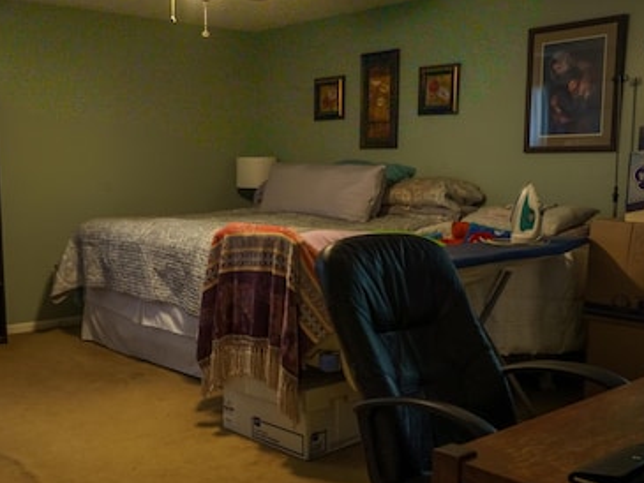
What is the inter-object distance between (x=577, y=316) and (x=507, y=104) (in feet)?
4.95

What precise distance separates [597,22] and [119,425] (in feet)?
10.8

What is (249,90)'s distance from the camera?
6269mm

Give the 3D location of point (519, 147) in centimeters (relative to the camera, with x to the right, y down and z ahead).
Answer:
(117, -56, 468)

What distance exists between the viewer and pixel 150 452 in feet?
9.68

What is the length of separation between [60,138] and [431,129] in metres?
2.54

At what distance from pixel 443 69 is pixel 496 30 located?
1.32 ft

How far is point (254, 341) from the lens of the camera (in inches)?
115

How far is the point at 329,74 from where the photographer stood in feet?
18.8

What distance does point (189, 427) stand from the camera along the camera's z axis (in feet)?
10.7

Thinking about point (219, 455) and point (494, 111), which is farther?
point (494, 111)

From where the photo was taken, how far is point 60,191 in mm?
5165

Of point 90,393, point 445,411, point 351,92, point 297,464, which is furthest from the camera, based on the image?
point 351,92

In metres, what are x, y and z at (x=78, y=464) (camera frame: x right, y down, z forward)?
(-0.95, 0.87, 2.80)

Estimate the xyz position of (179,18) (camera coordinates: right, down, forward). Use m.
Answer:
(-1.06, -1.64, 5.55)

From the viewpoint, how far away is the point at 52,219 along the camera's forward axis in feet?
16.9

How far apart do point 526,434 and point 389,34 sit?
4437 mm

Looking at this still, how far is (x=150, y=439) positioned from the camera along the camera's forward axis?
3087mm

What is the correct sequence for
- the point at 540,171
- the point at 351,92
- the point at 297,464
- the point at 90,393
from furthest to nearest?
the point at 351,92 → the point at 540,171 → the point at 90,393 → the point at 297,464

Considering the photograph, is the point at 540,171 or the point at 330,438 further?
the point at 540,171

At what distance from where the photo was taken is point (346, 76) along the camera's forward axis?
5.60 meters

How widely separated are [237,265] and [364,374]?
139 cm

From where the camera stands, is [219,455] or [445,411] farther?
[219,455]
